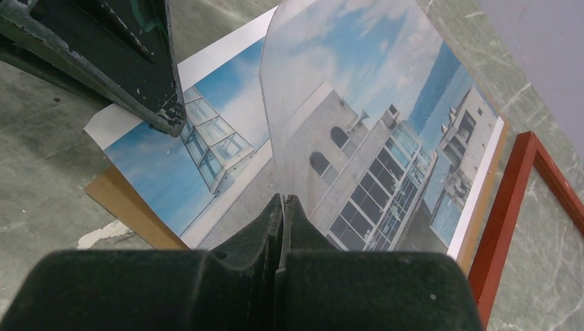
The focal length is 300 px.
(1) What's the depth to the point at (359, 15)? Give it in cm. Leave out the unit.
Solution: 32.8
(2) From where the camera stands, is the point at (44, 87) or the point at (324, 151) closer?
Solution: point at (44, 87)
(3) camera to the point at (527, 181) distance pls
Give it in cm. Leave out the unit.
Solution: 38.7
